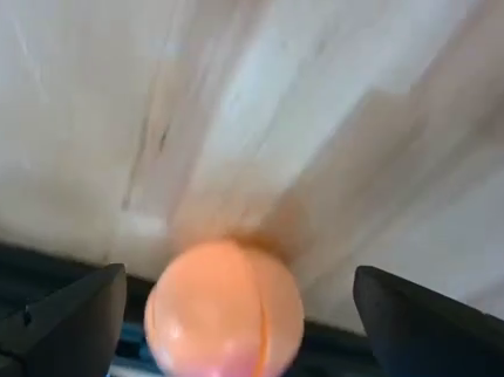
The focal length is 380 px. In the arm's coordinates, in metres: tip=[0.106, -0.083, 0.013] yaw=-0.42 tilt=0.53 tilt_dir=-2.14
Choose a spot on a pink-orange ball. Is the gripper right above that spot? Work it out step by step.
Pink-orange ball: pixel (223, 316)
Where the gripper would land: (244, 213)
Gap right in the picture ~ -0.005 m
Gap up in the picture ~ -0.012 m
Picture right, in the arm's axes = (cos(yaw), sin(yaw)) = (cos(-0.42), sin(-0.42)) = (0.913, -0.408)
Picture up, in the arm's axes = (-sin(yaw), cos(yaw)) = (0.408, 0.913)
Move = gap right * picture right + gap up * picture up = -0.005 * (0.913, -0.408) + (-0.012) * (0.408, 0.913) = (-0.009, -0.009) m
Target = tip + move = (0.106, -0.083) + (-0.009, -0.009) = (0.097, -0.092) m
Distance to move = sqrt((-0.009)**2 + (-0.009)**2) = 0.013 m
Lined up (within 0.02 m)? 0.013 < 0.02, so yes
